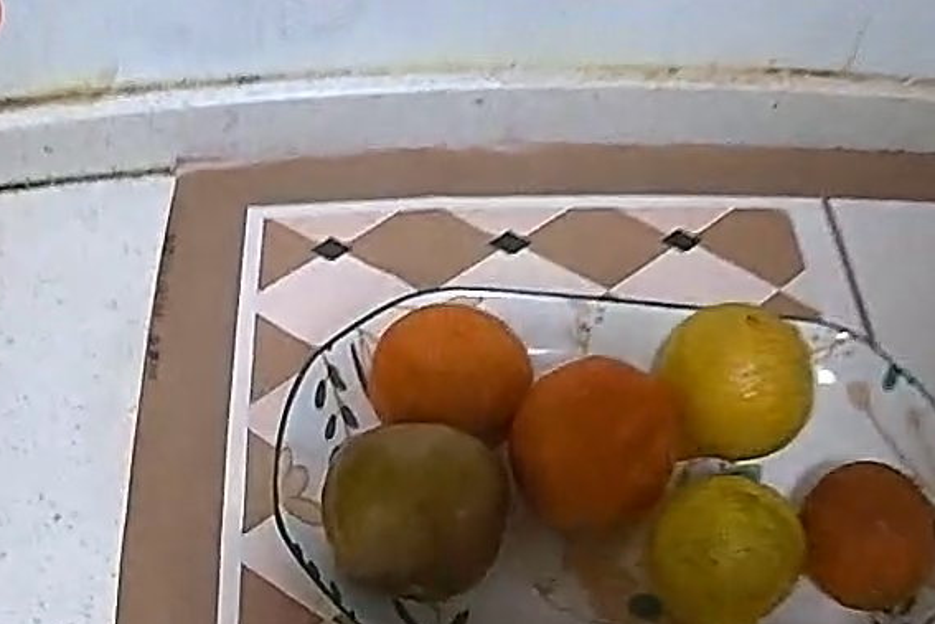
The width across the brownish fruit near 416,507 works out to 2.5 in.
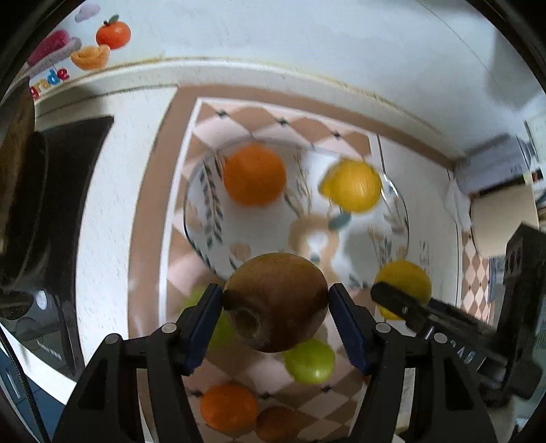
The width across the orange near 254,174 works out to 2.4 in.
